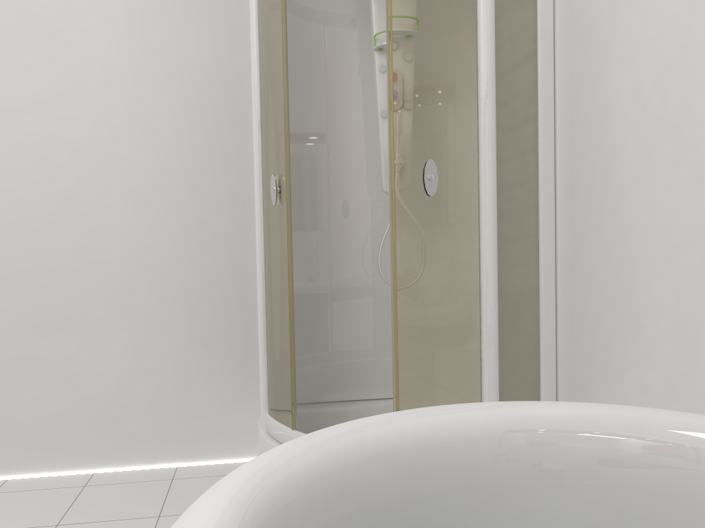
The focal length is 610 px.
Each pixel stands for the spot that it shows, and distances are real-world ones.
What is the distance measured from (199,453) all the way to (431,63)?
6.04 ft

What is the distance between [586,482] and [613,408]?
13 centimetres

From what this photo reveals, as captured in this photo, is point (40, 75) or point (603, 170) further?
point (40, 75)

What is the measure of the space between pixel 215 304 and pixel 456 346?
1181 millimetres

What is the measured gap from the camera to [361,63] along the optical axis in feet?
8.59

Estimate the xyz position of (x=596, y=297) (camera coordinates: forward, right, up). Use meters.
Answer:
(1.66, 0.66, -0.09)

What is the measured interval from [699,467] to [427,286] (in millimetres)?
959

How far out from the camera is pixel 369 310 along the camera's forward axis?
8.74 ft

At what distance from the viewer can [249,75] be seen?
257cm

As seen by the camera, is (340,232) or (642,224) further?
(340,232)

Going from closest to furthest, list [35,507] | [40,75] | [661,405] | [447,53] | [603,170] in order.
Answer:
[661,405] < [603,170] < [447,53] < [35,507] < [40,75]

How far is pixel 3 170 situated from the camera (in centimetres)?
244

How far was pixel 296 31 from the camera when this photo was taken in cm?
257

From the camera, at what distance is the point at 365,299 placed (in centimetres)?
266

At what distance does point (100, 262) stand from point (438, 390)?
4.97 feet

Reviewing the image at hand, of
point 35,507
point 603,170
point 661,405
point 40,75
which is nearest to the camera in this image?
point 661,405

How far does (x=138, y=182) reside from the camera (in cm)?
252

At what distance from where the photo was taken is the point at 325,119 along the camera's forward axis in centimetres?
260

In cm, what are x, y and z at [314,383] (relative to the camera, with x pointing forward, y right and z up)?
(264, -17, -52)

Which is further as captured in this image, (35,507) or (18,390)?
(18,390)

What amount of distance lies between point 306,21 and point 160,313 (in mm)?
1373

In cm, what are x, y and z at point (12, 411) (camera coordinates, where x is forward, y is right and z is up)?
(248, -138, -60)

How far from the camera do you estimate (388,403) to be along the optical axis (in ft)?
8.65
